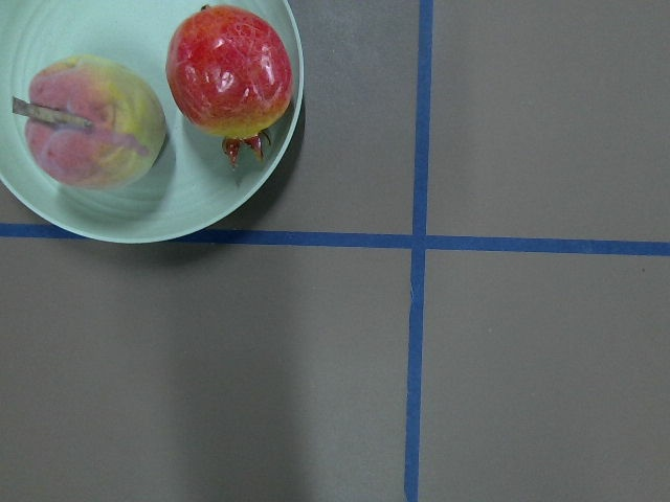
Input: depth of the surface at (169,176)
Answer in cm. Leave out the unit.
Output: 34.4
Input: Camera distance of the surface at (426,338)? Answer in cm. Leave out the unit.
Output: 35.1
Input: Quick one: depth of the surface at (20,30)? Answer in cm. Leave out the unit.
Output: 33.8
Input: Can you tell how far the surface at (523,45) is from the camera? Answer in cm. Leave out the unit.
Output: 35.1
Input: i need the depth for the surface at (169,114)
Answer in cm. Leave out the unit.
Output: 34.5
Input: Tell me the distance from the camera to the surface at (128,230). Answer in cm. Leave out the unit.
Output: 32.7
